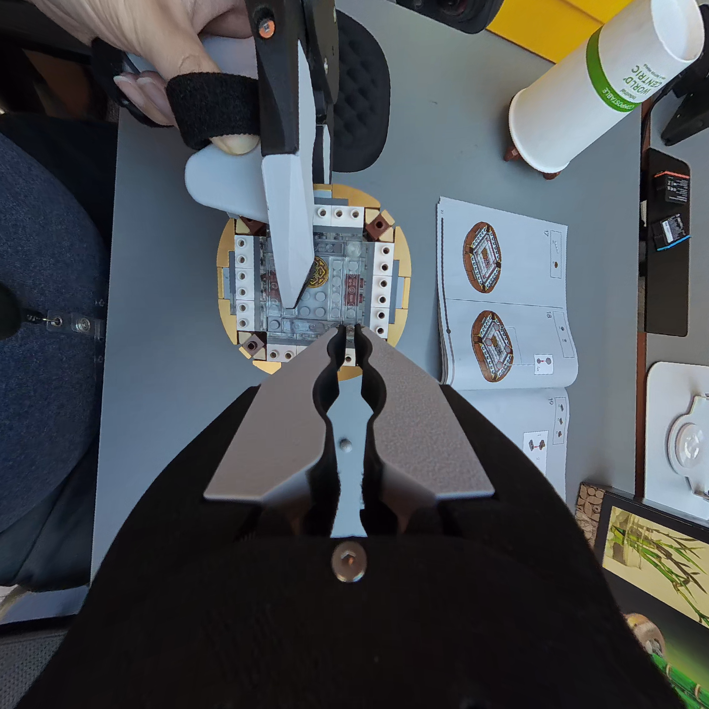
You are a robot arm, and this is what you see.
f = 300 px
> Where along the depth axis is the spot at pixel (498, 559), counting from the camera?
About 5.0 cm
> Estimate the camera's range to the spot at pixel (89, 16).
About 11.3 cm
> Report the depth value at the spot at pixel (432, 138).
About 29.4 cm
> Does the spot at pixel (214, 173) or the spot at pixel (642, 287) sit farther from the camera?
The spot at pixel (642, 287)
